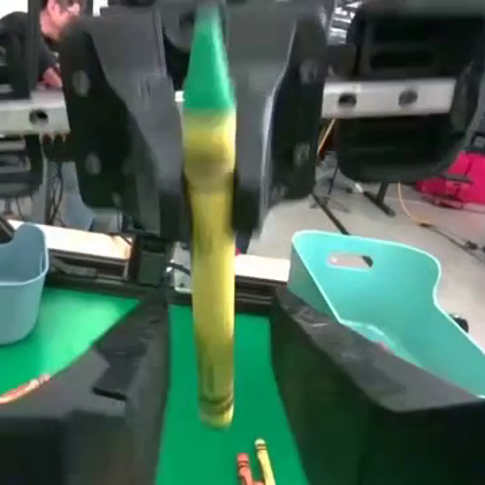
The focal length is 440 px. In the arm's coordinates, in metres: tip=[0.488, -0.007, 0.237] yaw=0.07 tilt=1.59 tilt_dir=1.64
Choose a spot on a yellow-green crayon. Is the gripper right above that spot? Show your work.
Yellow-green crayon: at (209, 96)
Where the gripper would land: (230, 313)
Gap right in the picture ≈ -0.016 m
Gap up in the picture ≈ -0.026 m, ignoring height (the point only appears above the landing spot because of the viewpoint)
Picture right, in the arm's axes = (cos(yaw), sin(yaw)) = (cos(0.07), sin(0.07)) = (0.998, 0.070)
Picture up, in the arm's axes = (-sin(yaw), cos(yaw)) = (-0.070, 0.998)
Move = gap right × picture right + gap up × picture up = -0.016 × (0.998, 0.070) + (-0.026) × (-0.070, 0.998) = (-0.014, -0.027) m
New position = tip + move = (0.488, -0.007) + (-0.014, -0.027) = (0.474, -0.034) m
Length of the move = √((-0.014)² + (-0.027)²) = 0.030 m
Lined up (within 0.02 m)? 0.030 ≥ 0.02, so no
